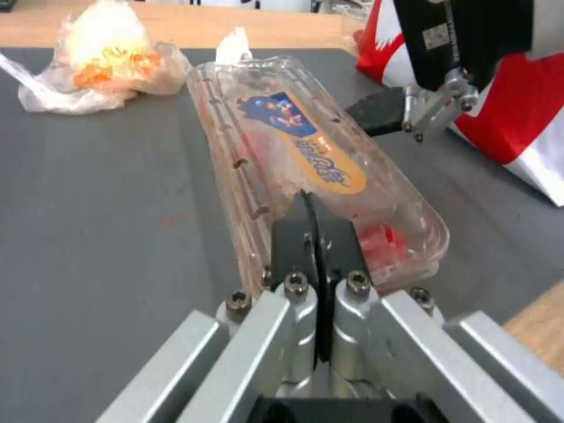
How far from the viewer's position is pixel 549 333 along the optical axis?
0.509ft

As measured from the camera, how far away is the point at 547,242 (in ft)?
0.677

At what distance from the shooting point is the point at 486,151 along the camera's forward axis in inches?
11.04

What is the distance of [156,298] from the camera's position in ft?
0.452

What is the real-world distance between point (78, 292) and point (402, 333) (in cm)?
14.2

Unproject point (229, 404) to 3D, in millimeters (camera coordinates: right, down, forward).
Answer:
(-11, 31, 60)

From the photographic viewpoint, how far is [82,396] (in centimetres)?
10.8

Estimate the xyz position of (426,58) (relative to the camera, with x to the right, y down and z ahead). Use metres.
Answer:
(0.078, -0.063, 0.153)

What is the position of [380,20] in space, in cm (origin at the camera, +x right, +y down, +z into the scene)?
(12.6, -18.5, 36.2)

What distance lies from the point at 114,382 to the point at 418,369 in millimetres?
111

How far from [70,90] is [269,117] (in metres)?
0.166

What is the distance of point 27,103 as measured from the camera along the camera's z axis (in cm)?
22.0

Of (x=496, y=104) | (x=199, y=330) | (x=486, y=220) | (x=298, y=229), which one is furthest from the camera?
(x=496, y=104)

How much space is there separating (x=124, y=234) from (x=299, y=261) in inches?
4.32

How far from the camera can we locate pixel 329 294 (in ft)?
0.326

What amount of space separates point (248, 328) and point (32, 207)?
0.534ft

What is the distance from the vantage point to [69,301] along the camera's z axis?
131mm

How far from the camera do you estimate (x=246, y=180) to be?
174 mm

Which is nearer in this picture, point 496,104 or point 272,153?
point 272,153

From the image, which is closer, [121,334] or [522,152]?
[121,334]

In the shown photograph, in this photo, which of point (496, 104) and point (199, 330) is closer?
point (199, 330)

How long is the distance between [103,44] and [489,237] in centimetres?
32.4

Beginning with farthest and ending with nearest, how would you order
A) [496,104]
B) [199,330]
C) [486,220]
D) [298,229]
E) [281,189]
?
[496,104]
[486,220]
[281,189]
[298,229]
[199,330]
